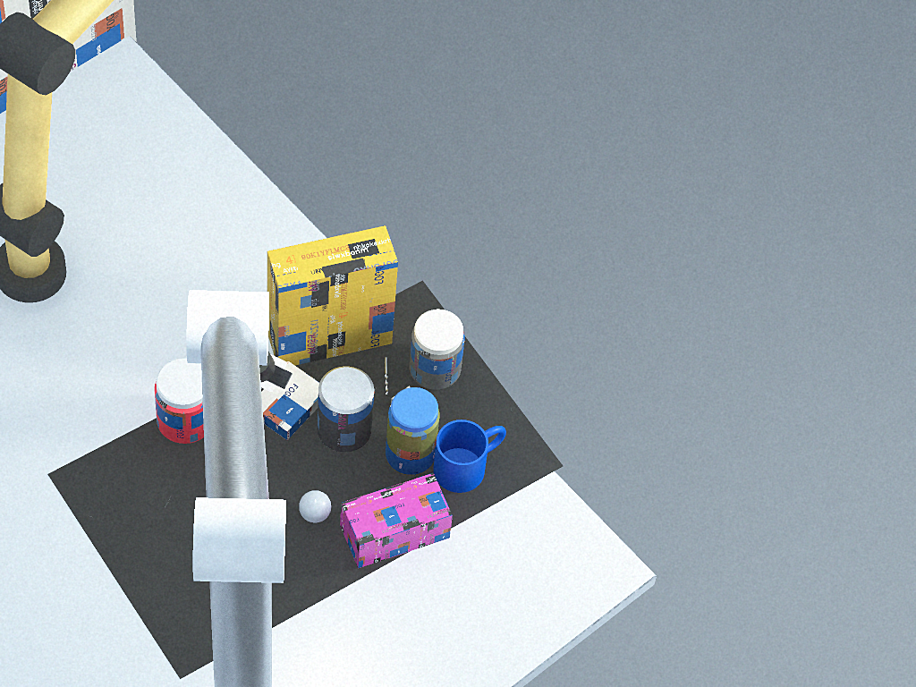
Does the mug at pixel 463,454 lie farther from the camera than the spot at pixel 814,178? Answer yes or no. no
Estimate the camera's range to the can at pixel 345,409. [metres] 3.44 m or so.
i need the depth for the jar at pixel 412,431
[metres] Somewhere near 3.41 m.
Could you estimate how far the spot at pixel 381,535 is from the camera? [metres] Maybe 3.39 m.
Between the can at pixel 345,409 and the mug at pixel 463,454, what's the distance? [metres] That's roughly 0.19 m.
